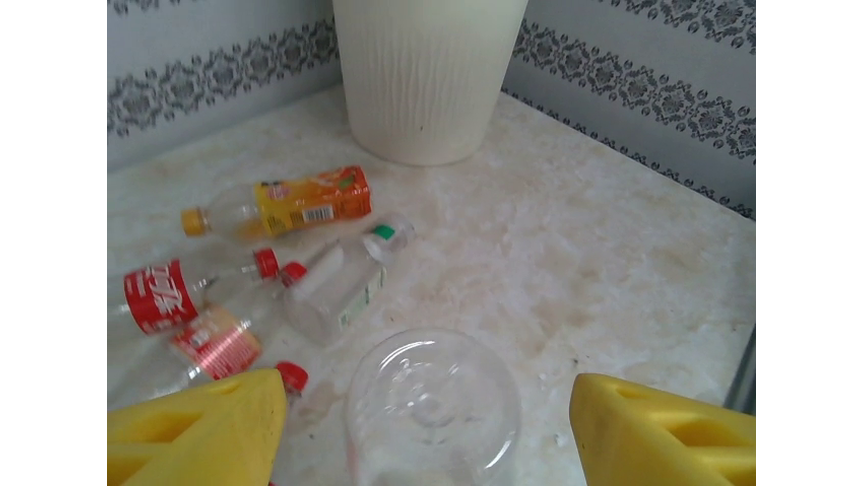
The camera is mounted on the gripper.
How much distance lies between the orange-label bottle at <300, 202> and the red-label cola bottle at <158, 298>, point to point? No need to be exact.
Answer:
roughly 16 cm
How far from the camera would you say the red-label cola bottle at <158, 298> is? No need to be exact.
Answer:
Approximately 34 cm.
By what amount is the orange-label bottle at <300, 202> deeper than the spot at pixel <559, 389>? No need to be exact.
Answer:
Roughly 6 cm farther from the camera.
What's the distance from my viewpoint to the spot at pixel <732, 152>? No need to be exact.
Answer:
Approximately 62 cm.
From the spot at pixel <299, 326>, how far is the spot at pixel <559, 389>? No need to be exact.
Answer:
About 26 cm, straight-line.
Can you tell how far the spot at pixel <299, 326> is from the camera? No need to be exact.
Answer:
I'd say 38 cm.
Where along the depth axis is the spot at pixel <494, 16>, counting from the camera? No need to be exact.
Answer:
Estimated at 43 cm.
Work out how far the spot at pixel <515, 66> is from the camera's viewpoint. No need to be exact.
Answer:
78 cm, roughly.
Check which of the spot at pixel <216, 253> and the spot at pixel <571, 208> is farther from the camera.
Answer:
It would be the spot at pixel <571, 208>.
